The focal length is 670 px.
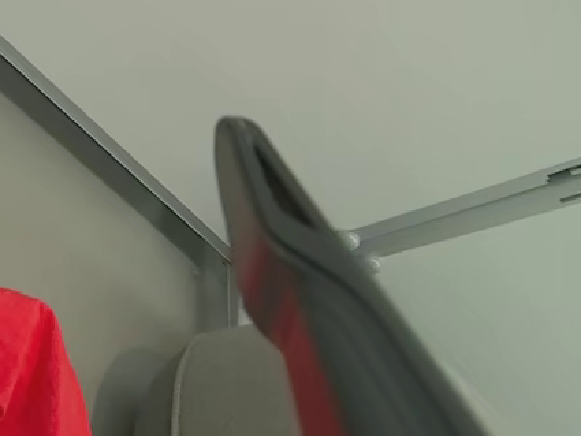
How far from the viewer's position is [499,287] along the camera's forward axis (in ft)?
3.494

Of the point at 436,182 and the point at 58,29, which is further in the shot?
the point at 436,182

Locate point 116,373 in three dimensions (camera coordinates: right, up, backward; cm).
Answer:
(-19.3, -18.2, -79.1)

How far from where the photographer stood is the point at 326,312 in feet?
0.261

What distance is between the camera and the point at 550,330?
115.0 cm

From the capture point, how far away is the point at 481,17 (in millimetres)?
690

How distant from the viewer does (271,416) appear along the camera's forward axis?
631mm

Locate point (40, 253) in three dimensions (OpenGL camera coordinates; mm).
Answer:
(-268, -46, -726)

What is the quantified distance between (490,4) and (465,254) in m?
0.406

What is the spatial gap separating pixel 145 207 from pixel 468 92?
43.4cm

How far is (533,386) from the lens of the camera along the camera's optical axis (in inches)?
50.76

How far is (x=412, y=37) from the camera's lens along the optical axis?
2.304ft

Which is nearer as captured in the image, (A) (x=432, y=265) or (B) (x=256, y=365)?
(B) (x=256, y=365)

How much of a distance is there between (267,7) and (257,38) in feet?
0.129

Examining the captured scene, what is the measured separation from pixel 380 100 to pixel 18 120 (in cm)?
40.8

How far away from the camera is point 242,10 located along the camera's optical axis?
655mm

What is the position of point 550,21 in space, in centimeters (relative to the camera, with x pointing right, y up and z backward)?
(23.6, 18.6, -70.0)

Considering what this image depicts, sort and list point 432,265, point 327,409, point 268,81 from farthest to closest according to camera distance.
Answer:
point 432,265 → point 268,81 → point 327,409

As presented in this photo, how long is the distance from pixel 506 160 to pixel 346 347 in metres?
0.817

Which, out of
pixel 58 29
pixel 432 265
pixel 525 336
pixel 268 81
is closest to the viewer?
pixel 58 29

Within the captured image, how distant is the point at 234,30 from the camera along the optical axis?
0.674 meters

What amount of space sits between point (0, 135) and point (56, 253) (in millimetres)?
151

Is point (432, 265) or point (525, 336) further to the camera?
point (525, 336)
